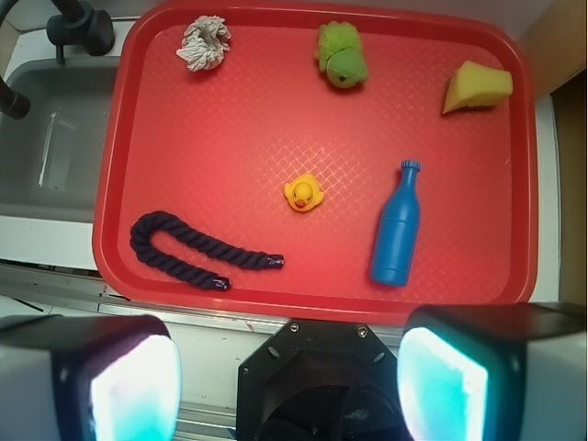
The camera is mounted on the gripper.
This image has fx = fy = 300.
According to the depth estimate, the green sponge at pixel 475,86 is 26.6cm from the camera.
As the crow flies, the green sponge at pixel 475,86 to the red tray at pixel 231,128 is 23.1cm.
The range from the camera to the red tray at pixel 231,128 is 29.0cm.
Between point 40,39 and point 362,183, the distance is 40.8cm.
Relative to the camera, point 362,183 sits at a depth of 28.3cm.
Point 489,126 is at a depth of 28.4cm.
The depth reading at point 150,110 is 29.3cm.
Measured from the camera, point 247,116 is 29.1cm away.
